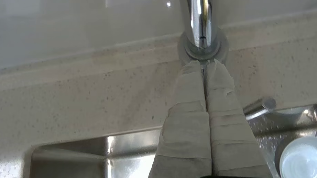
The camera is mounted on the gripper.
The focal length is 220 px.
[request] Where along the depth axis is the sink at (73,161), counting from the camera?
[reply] 16.1 inches
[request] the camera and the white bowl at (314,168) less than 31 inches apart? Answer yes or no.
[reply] Yes
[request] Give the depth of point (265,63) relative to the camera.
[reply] 11.0 inches
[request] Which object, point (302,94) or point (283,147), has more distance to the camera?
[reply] Point (283,147)
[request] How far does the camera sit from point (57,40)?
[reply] 10.5 inches
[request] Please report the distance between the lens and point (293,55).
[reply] 10.8 inches
